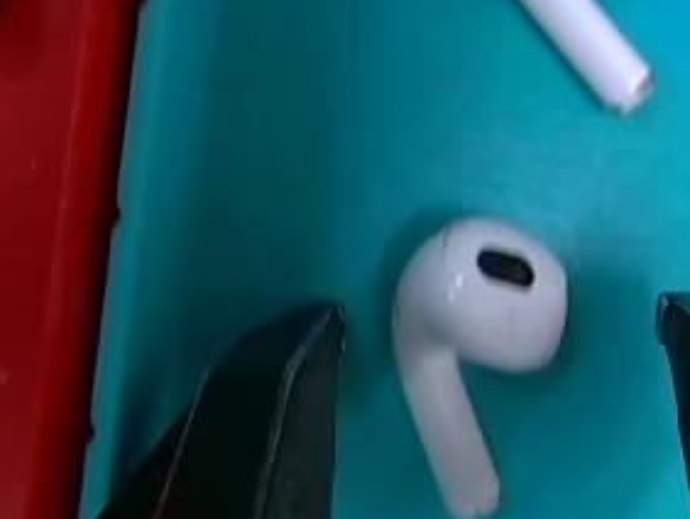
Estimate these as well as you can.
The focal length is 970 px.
### How far into the scene is the point at 282,221, counting from the camera?
(A) 6.9 centimeters
(B) 19.6 centimeters
(C) 11.6 centimeters
(C)

### Need depth of the point at 351,226 from the camera.
(A) 21.3 centimeters
(B) 11.7 centimeters
(B)

### What distance separates the point at 441,275 from the camera?
(A) 17.6 centimeters
(B) 6.6 centimeters
(C) 10.8 centimeters
(C)

### I need to know which is nearer the camera, the point at 615,201 or the point at 108,383.
(A) the point at 615,201
(B) the point at 108,383
(B)

### I want to know how far the point at 351,226 is from the point at 441,275. Use centimetres.
1.5 centimeters.

### depth from camera for the point at 483,219
(A) 6.2 centimeters
(B) 11.1 centimeters
(B)

### Camera distance of the point at 676,104?
(A) 11.7 centimeters
(B) 24.5 centimeters
(A)

